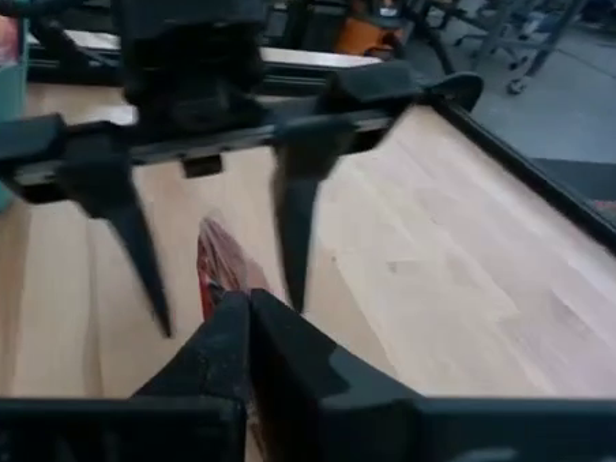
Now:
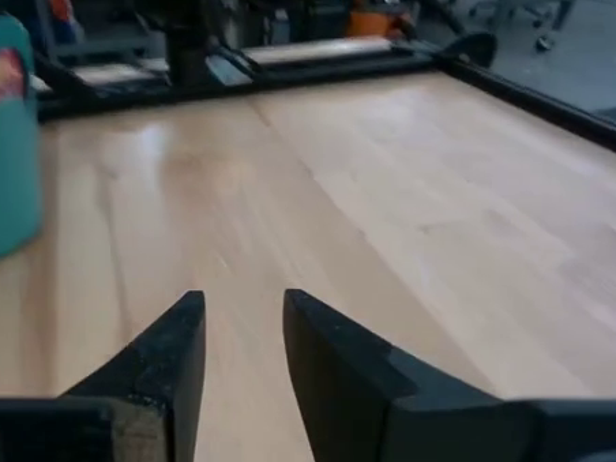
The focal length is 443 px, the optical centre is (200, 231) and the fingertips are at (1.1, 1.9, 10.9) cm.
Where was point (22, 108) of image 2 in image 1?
[16, 75]
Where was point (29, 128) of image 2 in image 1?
[18, 95]
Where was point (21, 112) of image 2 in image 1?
[14, 79]
